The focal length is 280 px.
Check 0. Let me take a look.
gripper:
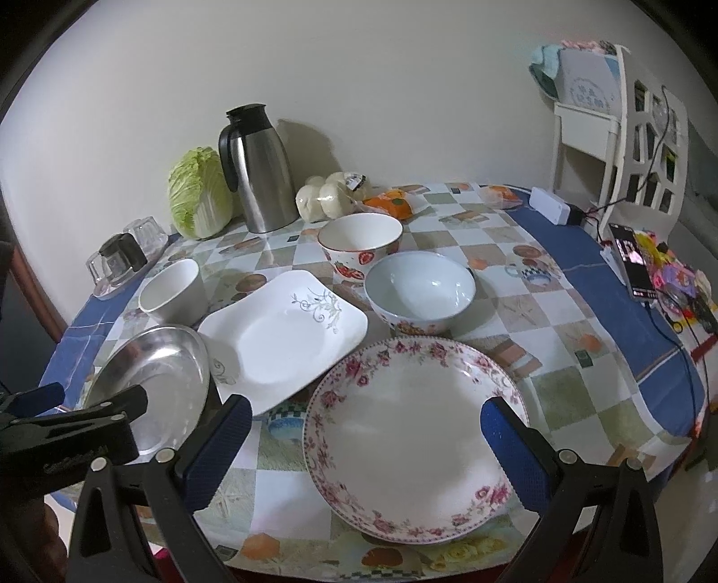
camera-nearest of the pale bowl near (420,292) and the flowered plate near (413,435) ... flowered plate
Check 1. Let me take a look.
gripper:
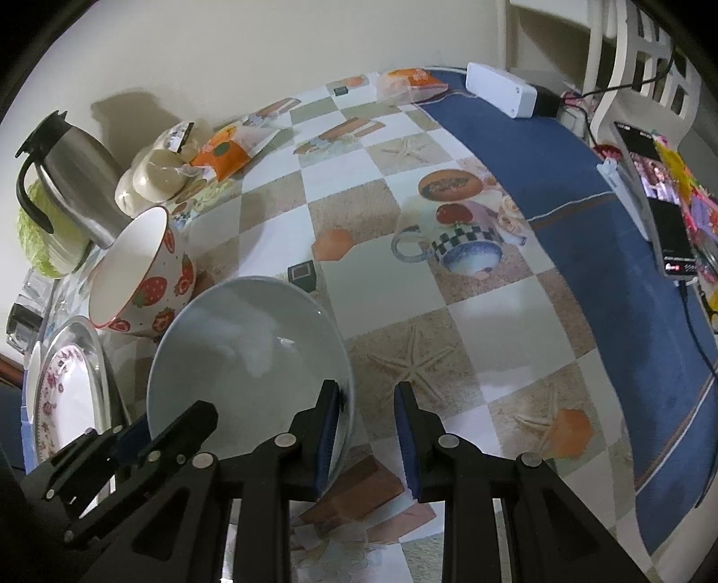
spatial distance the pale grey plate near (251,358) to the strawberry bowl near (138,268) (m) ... 0.179
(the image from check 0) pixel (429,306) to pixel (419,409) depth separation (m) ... 0.079
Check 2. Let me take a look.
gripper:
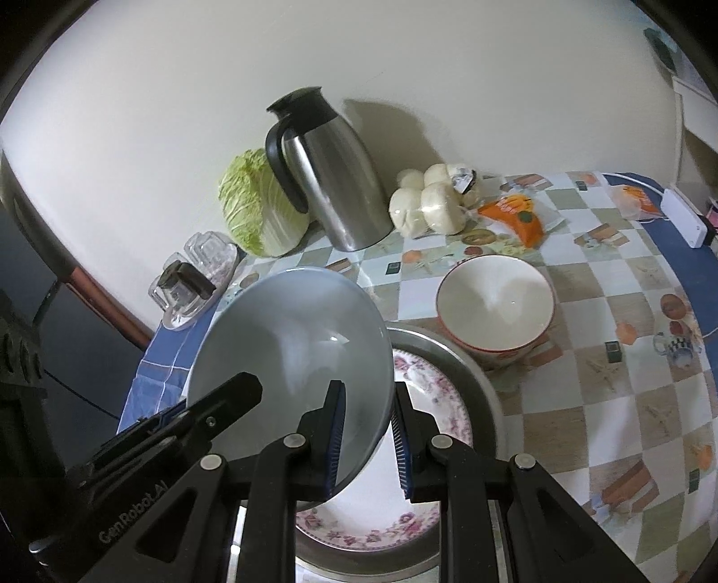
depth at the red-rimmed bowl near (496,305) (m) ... 0.290
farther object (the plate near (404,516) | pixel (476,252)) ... pixel (476,252)
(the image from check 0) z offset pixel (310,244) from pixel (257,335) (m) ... 0.148
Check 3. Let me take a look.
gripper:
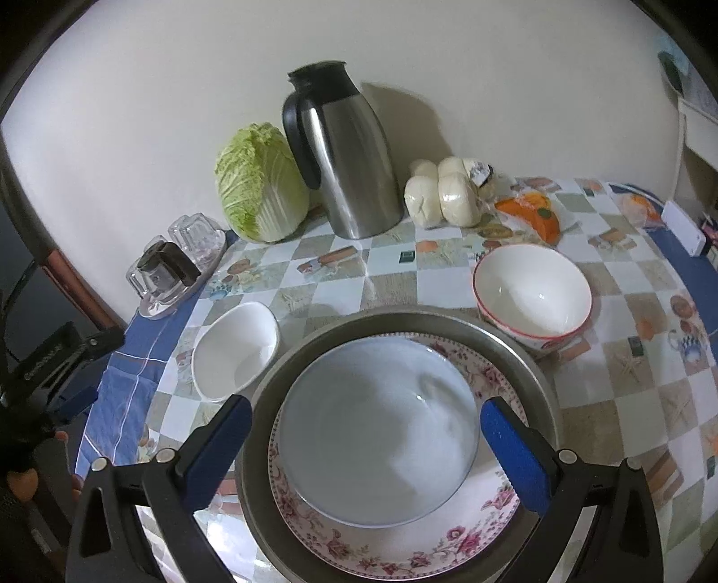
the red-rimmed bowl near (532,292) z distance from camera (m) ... 0.254
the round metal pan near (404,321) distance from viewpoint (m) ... 0.223
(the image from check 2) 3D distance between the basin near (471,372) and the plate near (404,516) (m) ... 0.129
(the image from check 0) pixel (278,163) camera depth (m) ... 0.471
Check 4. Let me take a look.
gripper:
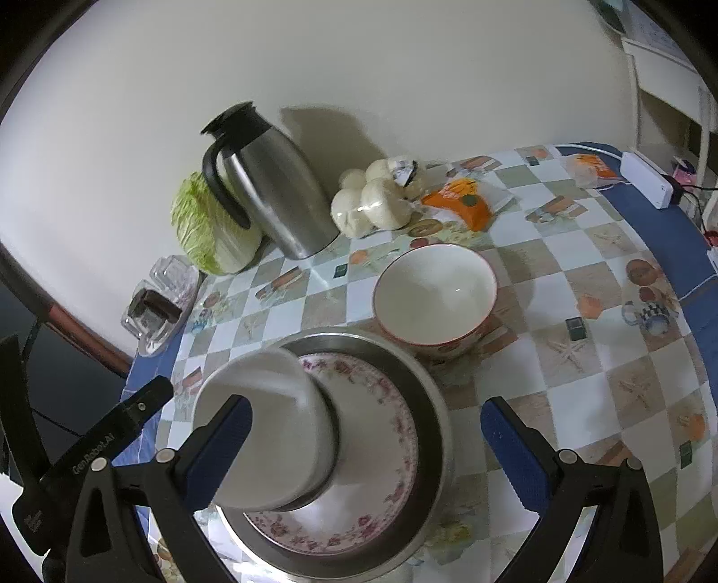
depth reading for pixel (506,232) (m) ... 0.313
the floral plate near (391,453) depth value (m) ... 0.203
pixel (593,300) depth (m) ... 0.217
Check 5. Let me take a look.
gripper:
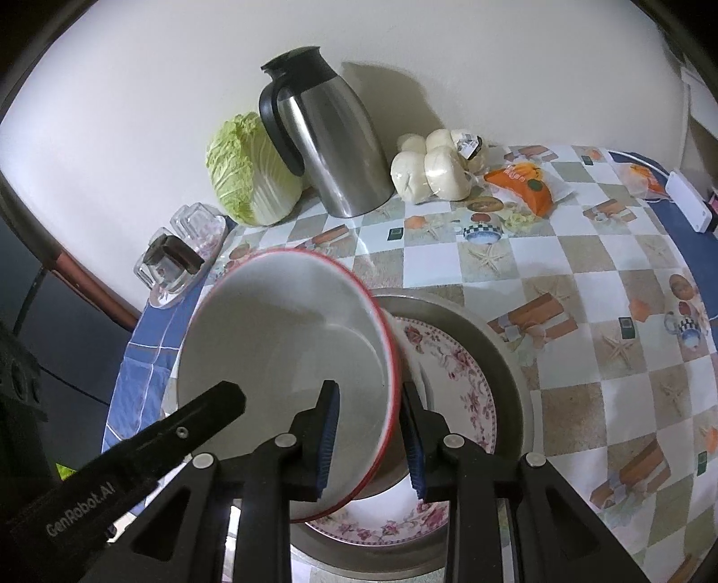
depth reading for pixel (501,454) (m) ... 0.150
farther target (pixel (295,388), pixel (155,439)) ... pixel (295,388)
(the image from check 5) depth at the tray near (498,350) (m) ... 0.182
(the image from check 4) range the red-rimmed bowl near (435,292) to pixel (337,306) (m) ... 0.126
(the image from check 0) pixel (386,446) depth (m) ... 0.205
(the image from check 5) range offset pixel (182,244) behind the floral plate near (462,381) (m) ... 0.241
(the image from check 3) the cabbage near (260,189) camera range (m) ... 0.369
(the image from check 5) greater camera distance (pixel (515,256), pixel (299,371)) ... pixel (515,256)
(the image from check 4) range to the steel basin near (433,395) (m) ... 0.192
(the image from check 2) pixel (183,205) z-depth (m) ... 0.573
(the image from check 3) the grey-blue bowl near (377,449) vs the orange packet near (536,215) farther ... orange packet
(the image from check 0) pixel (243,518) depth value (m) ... 0.166
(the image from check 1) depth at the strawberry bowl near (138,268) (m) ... 0.203
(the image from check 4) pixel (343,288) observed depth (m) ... 0.366
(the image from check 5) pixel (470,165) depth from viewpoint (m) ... 0.337
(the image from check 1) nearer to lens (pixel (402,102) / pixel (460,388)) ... pixel (460,388)
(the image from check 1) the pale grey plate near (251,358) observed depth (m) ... 0.153
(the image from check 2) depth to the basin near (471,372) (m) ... 0.207
